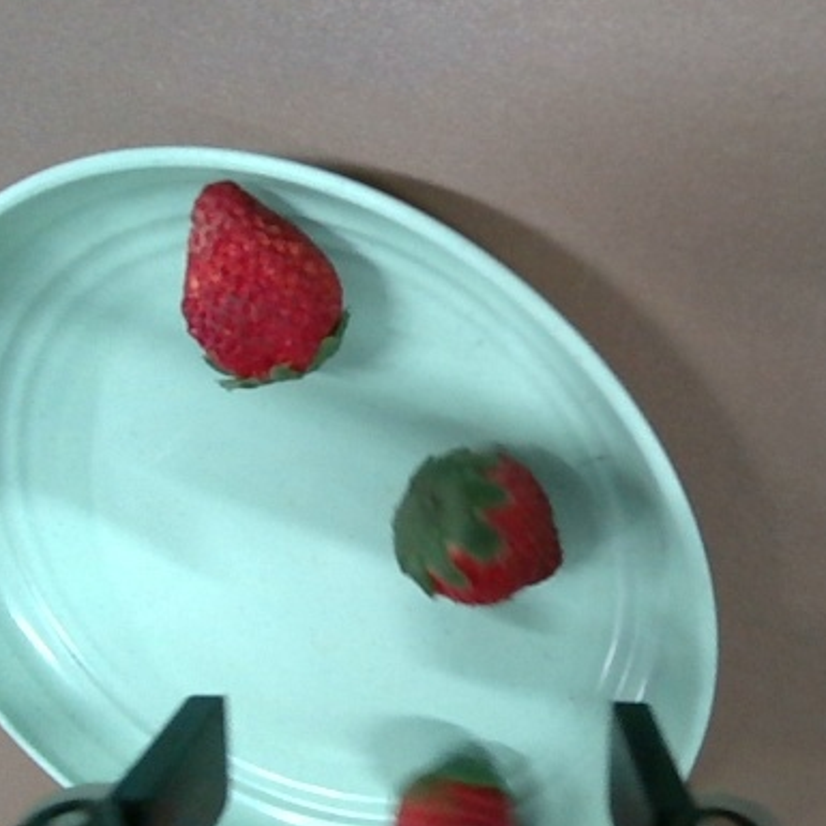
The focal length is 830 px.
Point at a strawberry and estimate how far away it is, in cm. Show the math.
Pixel: (264, 312)
Edge pixels: (197, 203), (309, 370)
Apparent span = sqrt((309 - 197)**2 + (370 - 203)**2) = 201 px
Physical span ~ 3.6 cm
Distance = focal length * physical span / apparent span = 830 * 3.6 / 201 = 14.9 cm
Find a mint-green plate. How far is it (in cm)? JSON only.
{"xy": [127, 535], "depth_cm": 21.8}
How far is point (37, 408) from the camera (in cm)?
20.4
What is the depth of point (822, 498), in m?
0.17
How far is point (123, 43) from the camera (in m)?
0.17
